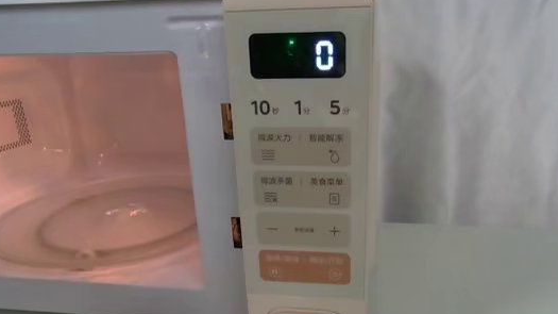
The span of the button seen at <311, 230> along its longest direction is 58 mm.
